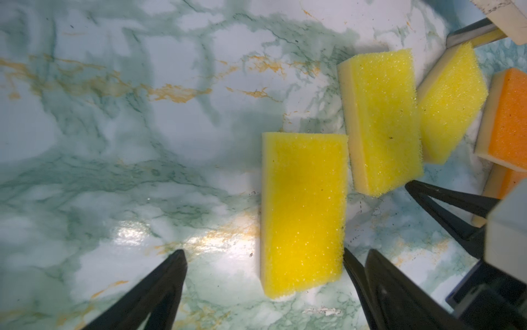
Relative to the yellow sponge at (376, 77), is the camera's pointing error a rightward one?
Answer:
no
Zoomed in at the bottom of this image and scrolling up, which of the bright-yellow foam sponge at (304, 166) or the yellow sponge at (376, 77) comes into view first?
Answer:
the bright-yellow foam sponge
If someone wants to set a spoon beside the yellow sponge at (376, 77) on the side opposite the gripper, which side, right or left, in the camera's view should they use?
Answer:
right
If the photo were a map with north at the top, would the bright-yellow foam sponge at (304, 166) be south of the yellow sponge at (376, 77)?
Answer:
yes
